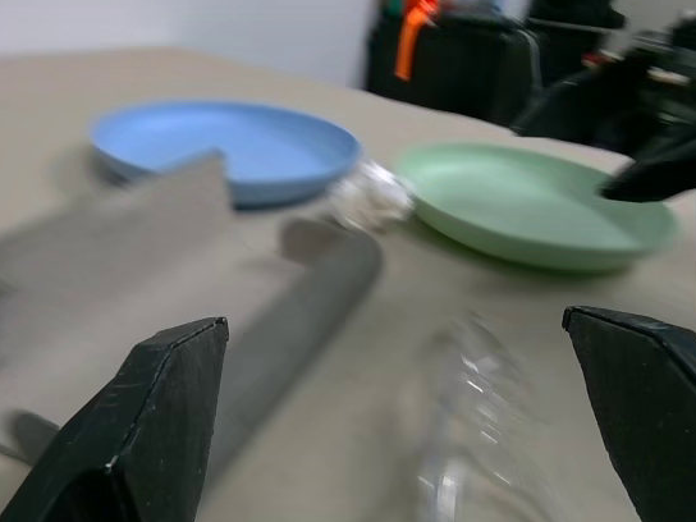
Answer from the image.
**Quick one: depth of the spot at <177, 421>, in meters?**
Roughly 0.073 m from the viewpoint.

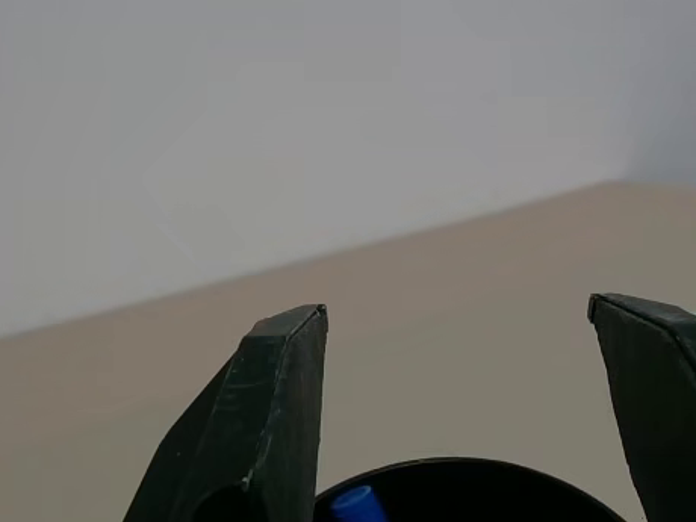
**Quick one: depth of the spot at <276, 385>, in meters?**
Roughly 0.071 m from the viewpoint.

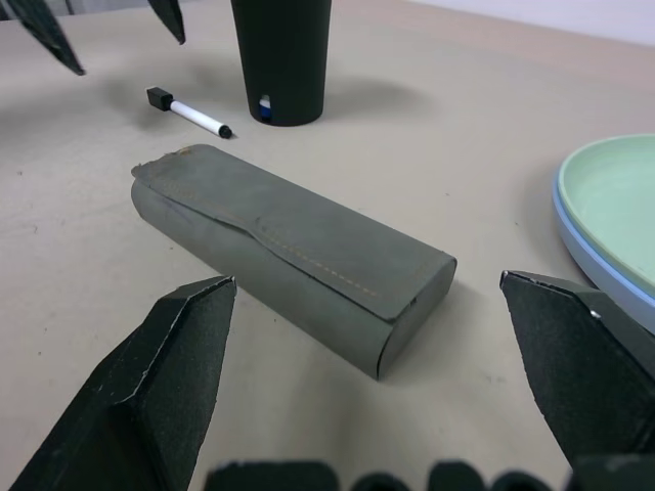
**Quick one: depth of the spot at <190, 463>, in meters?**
Roughly 0.075 m from the viewpoint.

